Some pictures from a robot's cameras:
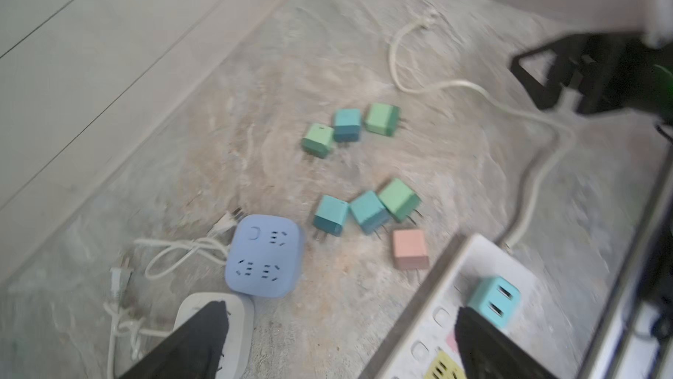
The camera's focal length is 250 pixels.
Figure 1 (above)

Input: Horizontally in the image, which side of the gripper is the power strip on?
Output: right
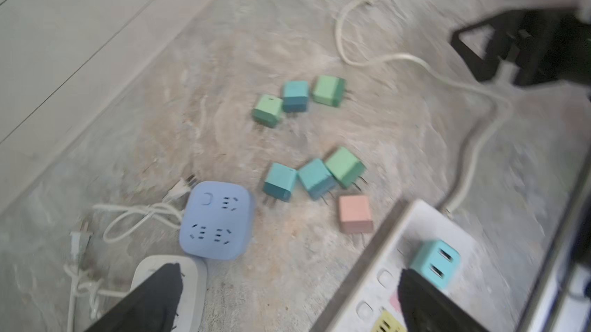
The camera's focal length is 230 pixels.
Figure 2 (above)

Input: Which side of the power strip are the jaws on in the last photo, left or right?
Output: left
